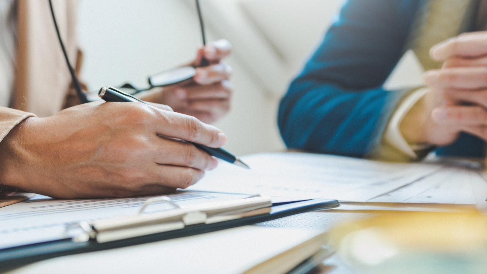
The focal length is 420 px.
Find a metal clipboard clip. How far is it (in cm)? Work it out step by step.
Location: (168, 219)
Endpoints: (67, 229), (271, 203)
Apparent size = sqrt((271 - 67)**2 + (229 - 203)**2) = 206 px
Actual size ~ 11.0 cm
Distance from the camera = focal length * actual size / apparent size = 420 * 11.0 / 206 = 22.4 cm
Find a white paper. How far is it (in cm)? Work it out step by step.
Location: (314, 176)
Endpoints: (189, 187), (441, 166)
Apparent size = sqrt((441 - 189)**2 + (187 - 166)**2) = 253 px
Actual size ~ 25.3 cm
Distance from the camera = focal length * actual size / apparent size = 420 * 25.3 / 253 = 42.0 cm
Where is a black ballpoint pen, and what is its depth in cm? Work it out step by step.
Location: (127, 97)
Endpoints: (101, 88), (248, 168)
Apparent size = sqrt((248 - 101)**2 + (168 - 88)**2) = 167 px
Actual size ~ 13.8 cm
Distance from the camera = focal length * actual size / apparent size = 420 * 13.8 / 167 = 34.7 cm
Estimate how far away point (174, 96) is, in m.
0.603
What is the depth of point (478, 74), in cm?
44.9
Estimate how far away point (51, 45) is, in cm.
55.3
